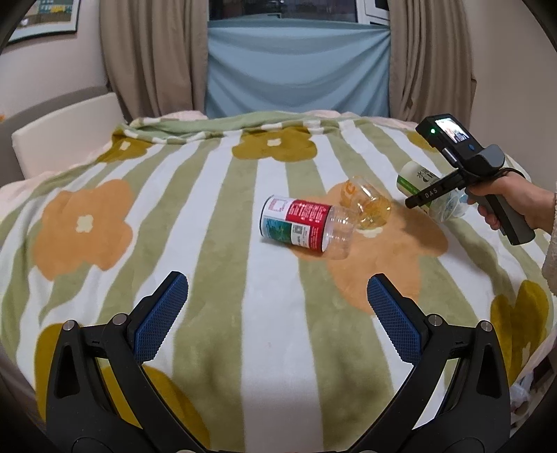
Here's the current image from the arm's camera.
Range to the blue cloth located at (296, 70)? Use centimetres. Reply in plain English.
The blue cloth located at (296, 70) appears at a camera distance of 91.0 centimetres.
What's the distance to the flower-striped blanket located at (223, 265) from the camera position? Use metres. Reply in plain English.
The z-distance from the camera to the flower-striped blanket located at (223, 265) is 0.250 metres.
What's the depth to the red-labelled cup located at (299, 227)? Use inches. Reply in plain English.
The z-distance from the camera to the red-labelled cup located at (299, 227) is 9.7 inches.
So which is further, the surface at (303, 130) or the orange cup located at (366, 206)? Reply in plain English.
As for the surface at (303, 130) and the orange cup located at (366, 206), the farther away is the surface at (303, 130).
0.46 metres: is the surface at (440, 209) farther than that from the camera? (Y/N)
N
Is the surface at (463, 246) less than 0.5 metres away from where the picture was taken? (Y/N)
Y
